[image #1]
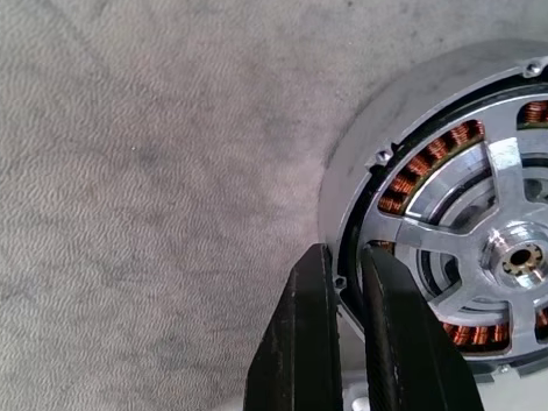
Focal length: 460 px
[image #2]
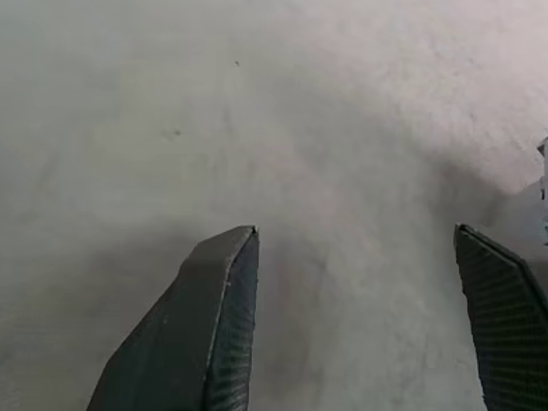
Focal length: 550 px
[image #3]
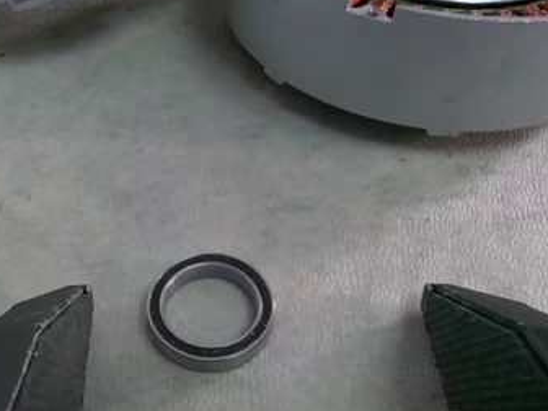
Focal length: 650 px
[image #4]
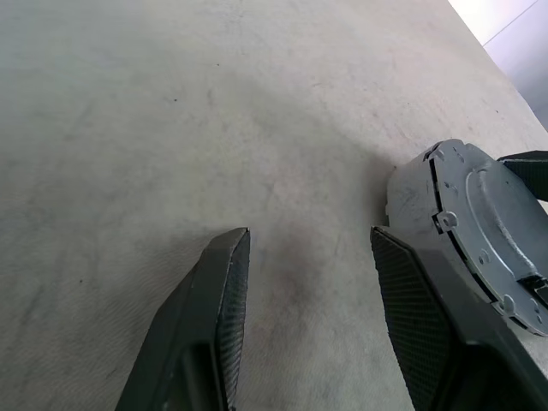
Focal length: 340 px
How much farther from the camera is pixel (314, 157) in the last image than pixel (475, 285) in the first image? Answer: 40mm
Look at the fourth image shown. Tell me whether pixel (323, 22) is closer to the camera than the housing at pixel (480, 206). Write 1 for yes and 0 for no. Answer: 0
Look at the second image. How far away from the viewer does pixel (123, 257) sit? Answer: about 104mm
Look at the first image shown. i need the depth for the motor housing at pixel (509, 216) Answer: about 100mm
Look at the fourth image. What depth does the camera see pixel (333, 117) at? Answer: about 173mm
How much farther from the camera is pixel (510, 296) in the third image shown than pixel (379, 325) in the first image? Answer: 33mm
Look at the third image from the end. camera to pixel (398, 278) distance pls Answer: about 136mm
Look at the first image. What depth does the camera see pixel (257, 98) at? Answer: about 108mm
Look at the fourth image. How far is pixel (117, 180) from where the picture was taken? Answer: about 98mm
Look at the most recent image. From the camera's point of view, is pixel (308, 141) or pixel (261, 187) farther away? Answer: pixel (308, 141)
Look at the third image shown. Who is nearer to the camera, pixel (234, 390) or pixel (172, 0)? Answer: pixel (234, 390)
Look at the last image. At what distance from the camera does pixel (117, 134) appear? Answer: about 105mm
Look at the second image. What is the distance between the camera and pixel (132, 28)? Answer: about 137mm
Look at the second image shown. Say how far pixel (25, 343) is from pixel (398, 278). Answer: about 85mm
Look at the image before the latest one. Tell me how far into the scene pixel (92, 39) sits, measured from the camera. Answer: about 148mm
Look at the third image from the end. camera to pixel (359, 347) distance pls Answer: about 119mm
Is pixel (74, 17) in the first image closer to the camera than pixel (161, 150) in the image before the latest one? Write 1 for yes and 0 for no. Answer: 1
